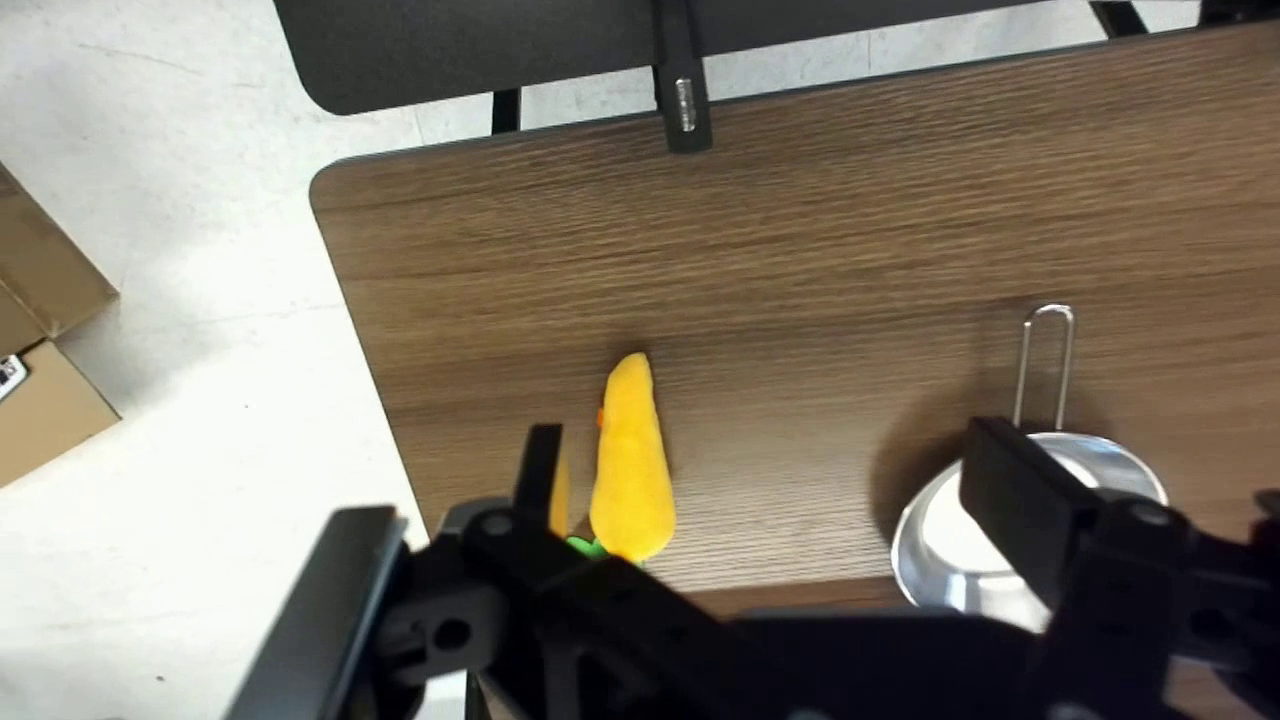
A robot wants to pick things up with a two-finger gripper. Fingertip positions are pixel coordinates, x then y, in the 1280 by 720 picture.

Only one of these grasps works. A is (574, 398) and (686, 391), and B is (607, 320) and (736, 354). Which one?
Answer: A

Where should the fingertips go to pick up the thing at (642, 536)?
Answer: [[578, 444], [687, 443]]

